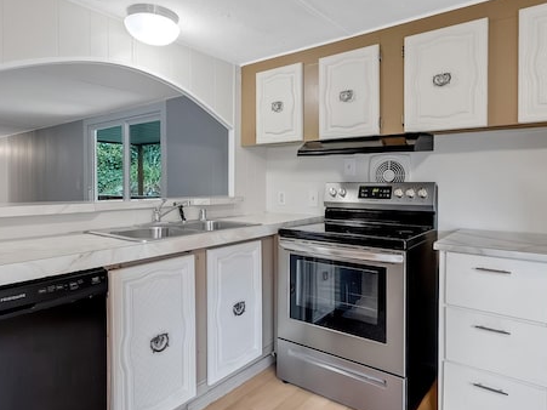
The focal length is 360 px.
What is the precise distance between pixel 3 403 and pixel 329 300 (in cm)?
145

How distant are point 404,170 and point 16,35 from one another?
7.27 feet

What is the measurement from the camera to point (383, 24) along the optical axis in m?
2.02

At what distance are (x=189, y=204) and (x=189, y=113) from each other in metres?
1.23

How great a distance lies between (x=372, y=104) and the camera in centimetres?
210

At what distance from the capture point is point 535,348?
142 centimetres

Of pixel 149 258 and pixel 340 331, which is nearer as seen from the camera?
pixel 149 258

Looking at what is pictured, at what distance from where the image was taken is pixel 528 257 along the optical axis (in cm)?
141

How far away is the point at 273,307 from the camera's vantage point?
231cm

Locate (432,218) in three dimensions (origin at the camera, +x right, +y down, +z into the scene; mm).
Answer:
(981, 83, 2164)

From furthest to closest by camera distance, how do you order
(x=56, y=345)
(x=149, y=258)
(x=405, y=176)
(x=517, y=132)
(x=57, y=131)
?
(x=57, y=131), (x=405, y=176), (x=517, y=132), (x=149, y=258), (x=56, y=345)

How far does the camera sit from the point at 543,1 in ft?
5.09

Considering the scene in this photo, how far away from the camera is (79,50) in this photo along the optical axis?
183cm

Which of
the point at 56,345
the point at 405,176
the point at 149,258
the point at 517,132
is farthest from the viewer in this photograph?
the point at 405,176

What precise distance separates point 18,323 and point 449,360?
174 centimetres

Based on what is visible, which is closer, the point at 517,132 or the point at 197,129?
the point at 517,132

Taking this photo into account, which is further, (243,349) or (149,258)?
(243,349)

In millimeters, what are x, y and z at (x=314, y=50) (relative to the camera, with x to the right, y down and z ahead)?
(280, -1044, 2339)

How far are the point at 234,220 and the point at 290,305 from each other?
75 cm

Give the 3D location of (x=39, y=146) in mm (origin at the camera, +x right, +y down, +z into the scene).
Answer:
(-1668, -425, 2579)

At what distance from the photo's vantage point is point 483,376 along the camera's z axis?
1557 mm

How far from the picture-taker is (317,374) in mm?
2035

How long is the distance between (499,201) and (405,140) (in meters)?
0.64
